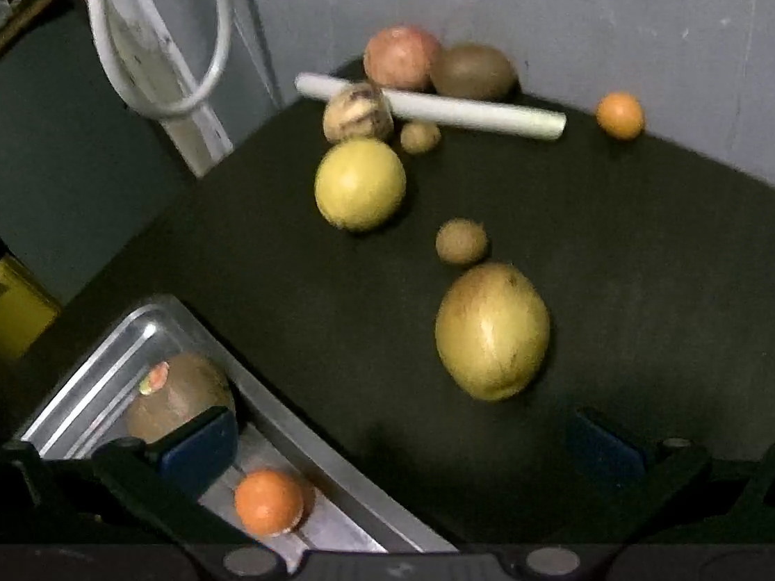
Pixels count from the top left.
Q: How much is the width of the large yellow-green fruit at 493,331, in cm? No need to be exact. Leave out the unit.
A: 6
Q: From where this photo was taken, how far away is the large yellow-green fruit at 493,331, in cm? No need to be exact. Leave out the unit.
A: 22
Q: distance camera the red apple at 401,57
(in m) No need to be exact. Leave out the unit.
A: 0.39
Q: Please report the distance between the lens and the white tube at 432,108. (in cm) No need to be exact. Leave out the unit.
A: 37
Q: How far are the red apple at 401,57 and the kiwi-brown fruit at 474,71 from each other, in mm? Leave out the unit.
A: 65
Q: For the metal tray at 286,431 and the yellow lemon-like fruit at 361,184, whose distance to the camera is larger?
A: yellow lemon-like fruit
